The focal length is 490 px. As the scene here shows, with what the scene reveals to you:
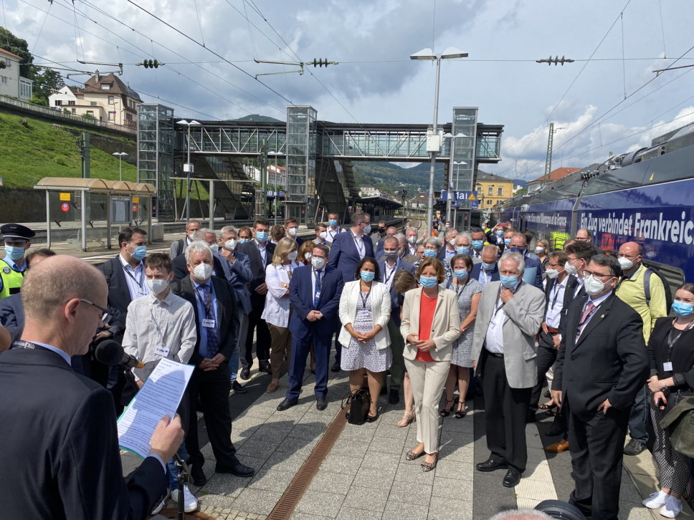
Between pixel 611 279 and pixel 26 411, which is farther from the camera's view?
pixel 611 279

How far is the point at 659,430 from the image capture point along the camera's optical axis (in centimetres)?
427

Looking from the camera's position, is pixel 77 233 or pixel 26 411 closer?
pixel 26 411

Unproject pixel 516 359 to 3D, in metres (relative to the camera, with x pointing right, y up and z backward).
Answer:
(1.53, -0.90, -4.42)

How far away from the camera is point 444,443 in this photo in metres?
5.28

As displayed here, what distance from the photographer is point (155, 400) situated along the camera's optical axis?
232 centimetres

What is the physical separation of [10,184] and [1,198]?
1.84 meters

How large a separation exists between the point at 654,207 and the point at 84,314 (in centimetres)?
752

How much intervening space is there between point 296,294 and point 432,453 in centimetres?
252

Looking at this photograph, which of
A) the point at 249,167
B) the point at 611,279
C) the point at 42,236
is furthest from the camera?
the point at 249,167

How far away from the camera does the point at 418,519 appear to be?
3.86 metres

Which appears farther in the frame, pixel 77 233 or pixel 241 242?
pixel 77 233

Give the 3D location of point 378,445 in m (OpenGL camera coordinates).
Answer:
(0.33, -1.95, -5.12)

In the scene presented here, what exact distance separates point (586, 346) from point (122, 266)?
463 centimetres

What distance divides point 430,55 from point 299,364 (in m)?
11.2

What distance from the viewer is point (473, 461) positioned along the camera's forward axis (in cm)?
485

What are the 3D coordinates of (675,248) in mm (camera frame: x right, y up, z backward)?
(4069, 138, -6051)

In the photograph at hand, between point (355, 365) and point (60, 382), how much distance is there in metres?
4.41

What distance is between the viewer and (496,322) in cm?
467

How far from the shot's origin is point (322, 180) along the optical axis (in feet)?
171

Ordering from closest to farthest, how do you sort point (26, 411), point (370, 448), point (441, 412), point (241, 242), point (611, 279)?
point (26, 411) → point (611, 279) → point (370, 448) → point (441, 412) → point (241, 242)

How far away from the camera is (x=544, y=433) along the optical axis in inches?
220

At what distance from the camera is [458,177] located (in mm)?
44844
